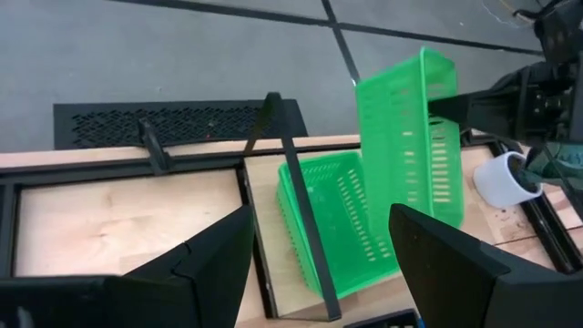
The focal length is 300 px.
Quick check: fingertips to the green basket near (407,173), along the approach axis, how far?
Around 0.135 m
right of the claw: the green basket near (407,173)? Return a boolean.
True
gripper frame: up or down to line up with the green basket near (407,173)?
Down
